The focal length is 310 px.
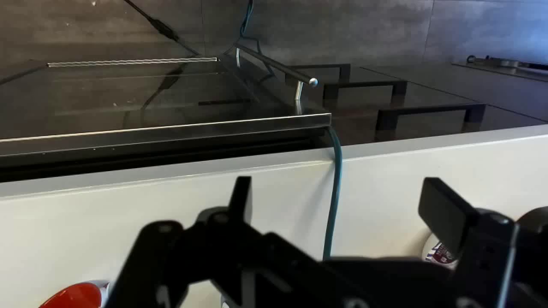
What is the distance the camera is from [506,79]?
0.969 meters

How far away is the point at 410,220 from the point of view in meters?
0.462

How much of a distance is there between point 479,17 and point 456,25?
120 mm

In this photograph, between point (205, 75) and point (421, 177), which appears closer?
point (421, 177)

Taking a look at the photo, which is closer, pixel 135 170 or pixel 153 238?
pixel 153 238

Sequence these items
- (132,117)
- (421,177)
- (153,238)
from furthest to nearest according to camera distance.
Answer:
(421,177), (132,117), (153,238)

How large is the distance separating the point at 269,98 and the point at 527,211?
477 millimetres

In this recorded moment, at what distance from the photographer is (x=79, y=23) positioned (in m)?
1.038

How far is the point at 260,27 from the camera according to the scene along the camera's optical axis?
1.174 m

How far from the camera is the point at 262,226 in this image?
389 millimetres

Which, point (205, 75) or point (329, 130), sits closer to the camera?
point (329, 130)

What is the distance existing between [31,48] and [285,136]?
106.5cm

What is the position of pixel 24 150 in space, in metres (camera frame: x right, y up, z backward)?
(-0.261, 0.005, -0.326)

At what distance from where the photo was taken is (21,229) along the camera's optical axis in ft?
1.009

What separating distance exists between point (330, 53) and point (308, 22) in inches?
6.14

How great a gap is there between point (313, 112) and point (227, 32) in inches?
34.32

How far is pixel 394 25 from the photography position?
1309 mm

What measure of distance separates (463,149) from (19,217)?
0.527 metres

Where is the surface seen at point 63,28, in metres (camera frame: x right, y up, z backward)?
(-0.697, 0.415, -1.031)

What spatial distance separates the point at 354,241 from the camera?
444 mm

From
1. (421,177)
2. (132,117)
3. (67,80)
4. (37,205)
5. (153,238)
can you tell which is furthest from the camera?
(67,80)

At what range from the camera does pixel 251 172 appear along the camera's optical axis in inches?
14.00

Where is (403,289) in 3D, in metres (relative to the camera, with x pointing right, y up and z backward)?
(0.034, -0.036, -0.084)
